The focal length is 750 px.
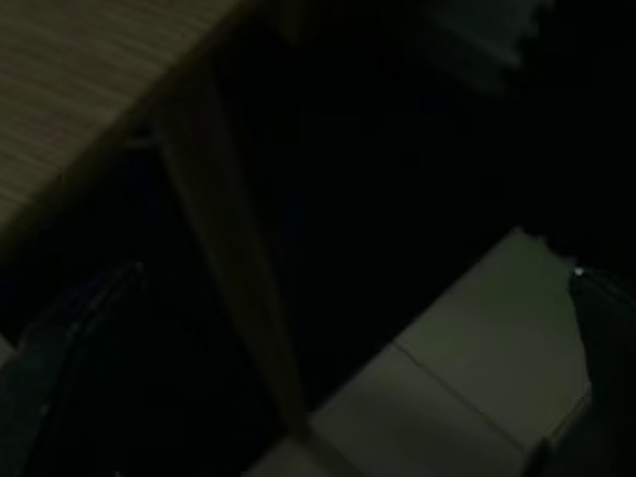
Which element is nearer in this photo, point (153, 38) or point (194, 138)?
point (153, 38)

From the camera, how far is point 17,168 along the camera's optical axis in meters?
0.20

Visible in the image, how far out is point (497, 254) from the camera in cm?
109.3

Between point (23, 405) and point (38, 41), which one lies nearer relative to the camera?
point (23, 405)

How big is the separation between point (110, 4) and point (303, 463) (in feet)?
2.42

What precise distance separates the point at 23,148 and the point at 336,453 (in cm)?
75.7

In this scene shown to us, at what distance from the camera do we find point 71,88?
21.8 cm

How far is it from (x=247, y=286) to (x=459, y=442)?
0.41 meters

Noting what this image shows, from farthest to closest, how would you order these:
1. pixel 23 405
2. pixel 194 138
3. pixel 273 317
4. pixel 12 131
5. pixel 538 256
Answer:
pixel 538 256 > pixel 273 317 > pixel 194 138 > pixel 12 131 > pixel 23 405

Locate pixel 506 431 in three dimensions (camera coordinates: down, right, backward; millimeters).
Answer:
(238, 232, -938)

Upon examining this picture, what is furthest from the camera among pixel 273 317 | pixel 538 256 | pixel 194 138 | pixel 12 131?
pixel 538 256

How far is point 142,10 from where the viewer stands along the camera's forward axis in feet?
0.79

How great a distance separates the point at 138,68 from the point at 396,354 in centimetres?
79.4

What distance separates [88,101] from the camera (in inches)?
8.51

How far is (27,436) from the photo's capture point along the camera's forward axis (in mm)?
70

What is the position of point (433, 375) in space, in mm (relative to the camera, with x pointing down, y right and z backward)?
(175, 147, -968)

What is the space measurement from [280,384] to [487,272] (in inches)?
15.75

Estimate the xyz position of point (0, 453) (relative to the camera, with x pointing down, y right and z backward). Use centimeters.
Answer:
(2.0, -2.9, -6.8)

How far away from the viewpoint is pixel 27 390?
0.248 ft

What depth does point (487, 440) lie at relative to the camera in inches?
36.60

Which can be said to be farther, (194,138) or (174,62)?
(194,138)

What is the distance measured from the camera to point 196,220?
0.58m

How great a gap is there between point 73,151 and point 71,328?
0.13 metres
